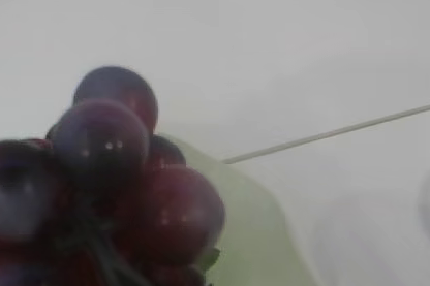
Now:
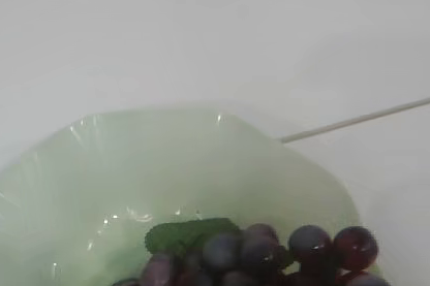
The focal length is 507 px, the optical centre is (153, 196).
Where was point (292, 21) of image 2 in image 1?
[246, 42]
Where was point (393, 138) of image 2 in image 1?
[339, 155]
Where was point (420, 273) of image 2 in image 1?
[361, 282]
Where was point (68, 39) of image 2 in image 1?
[32, 58]
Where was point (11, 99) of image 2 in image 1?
out of view
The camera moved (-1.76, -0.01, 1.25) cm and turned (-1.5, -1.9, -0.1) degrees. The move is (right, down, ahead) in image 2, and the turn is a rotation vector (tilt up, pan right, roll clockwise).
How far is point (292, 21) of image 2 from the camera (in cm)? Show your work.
In image 1: (246, 42)
Lens distortion: small
Corrected for the turn = (246, 42) rotated by (1.5, 1.9, 0.1) degrees = (265, 26)
Shift in x = 265 - 292 = -27 px
Pixels from centre = 265 - 153 = 112 px
Depth = (focal length × move right - pixels from centre × move ahead) / shift = (507 × (-1.76) - 112 × 1.25) / (-27) = (-892.32 - 140) / (-27) = -1032.32 / (-27) = 38.2 cm
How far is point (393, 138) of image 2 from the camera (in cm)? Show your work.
In image 1: (339, 155)
Lens distortion: small
Corrected for the turn = (339, 155) rotated by (1.5, 1.9, 0.1) degrees = (359, 141)
Shift in x = 359 - 393 = -34 px
Pixels from centre = 359 - 153 = 206 px
Depth = (focal length × move right - pixels from centre × move ahead) / shift = (507 × (-1.76) - 206 × 1.25) / (-34) = (-892.32 - 257.5) / (-34) = -1149.82 / (-34) = 33.8 cm
